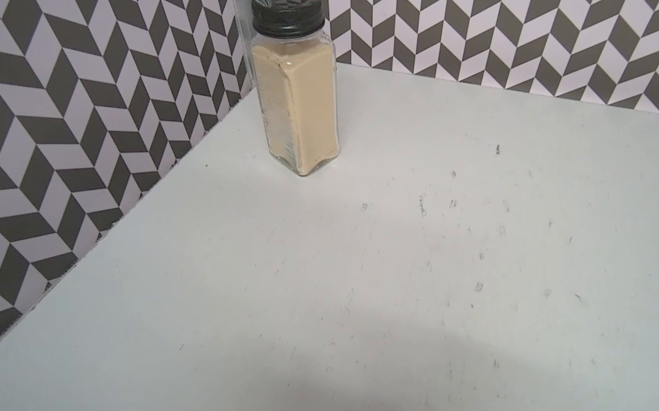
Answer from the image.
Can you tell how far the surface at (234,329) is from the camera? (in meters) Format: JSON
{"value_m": 0.206}
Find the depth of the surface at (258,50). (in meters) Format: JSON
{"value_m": 0.256}
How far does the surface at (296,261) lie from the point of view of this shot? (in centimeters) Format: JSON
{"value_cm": 23.8}
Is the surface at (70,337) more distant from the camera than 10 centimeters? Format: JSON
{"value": true}
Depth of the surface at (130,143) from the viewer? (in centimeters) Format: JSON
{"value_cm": 34.6}
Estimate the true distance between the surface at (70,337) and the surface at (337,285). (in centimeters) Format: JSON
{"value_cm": 15.5}
